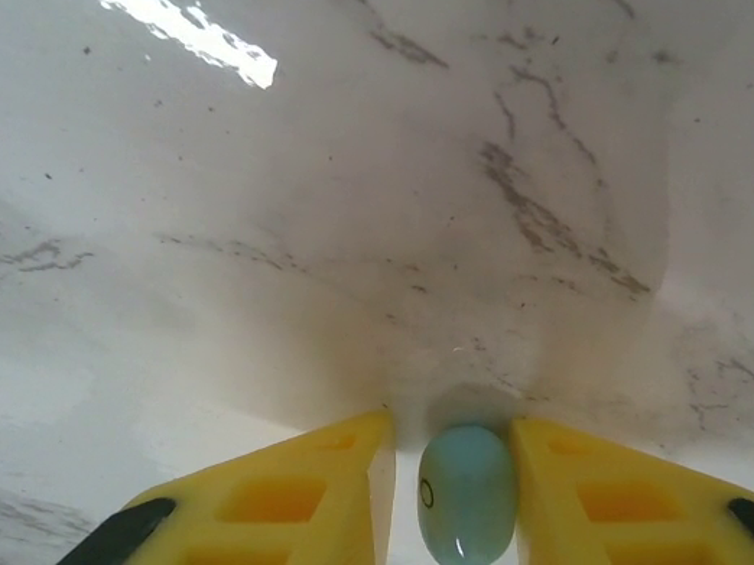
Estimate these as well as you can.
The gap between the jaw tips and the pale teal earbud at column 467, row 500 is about 1.3 centimeters.
